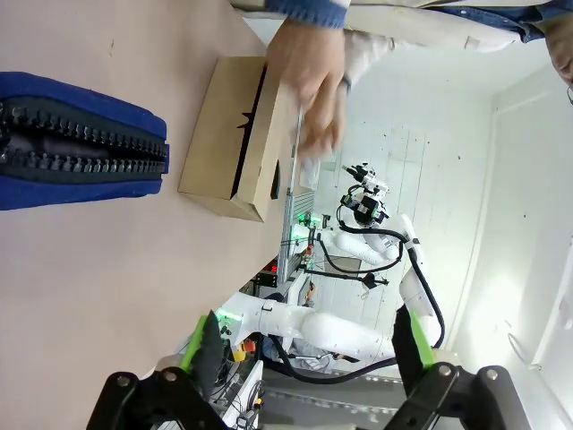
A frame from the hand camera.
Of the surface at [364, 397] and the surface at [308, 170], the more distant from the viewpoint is the surface at [364, 397].
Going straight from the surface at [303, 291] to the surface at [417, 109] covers 2.21 m.
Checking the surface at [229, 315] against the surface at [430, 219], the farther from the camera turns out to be the surface at [430, 219].
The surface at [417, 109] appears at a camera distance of 3.11 m.
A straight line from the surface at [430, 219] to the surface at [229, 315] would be 2.94 m long.
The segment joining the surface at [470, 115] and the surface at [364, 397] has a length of 3.38 m.
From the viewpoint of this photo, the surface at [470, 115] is 2.97 m away.
